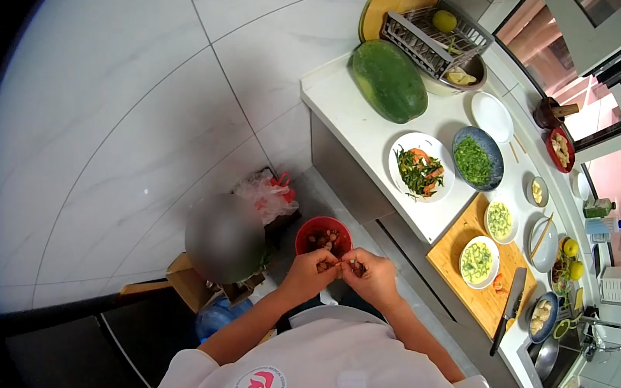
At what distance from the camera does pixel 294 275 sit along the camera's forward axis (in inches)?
16.04

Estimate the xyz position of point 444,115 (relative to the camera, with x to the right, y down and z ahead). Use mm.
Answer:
(427, -269, 666)

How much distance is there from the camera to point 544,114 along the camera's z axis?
50.3 centimetres

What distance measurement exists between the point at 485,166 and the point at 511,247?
0.945ft

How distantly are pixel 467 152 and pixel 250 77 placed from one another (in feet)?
2.065

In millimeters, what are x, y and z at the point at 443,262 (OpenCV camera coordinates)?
(348, 181, 546)

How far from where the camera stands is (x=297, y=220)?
1.534m

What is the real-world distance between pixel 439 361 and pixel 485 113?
2.488ft

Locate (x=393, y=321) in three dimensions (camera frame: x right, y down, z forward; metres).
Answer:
(0.142, 0.227, 0.363)

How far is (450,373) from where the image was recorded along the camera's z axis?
0.909 ft

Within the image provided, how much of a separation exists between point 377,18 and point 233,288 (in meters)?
1.412

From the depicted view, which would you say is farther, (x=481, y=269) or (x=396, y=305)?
(x=481, y=269)

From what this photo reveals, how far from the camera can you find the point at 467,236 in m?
0.563

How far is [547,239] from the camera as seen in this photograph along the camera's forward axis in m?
0.533

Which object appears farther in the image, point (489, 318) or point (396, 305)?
point (489, 318)

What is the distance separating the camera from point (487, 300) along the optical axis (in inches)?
20.66

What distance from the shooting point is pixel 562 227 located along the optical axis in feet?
1.881

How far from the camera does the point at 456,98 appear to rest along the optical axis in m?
0.682

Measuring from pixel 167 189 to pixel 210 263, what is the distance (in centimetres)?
76.7

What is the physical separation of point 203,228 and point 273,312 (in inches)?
33.67
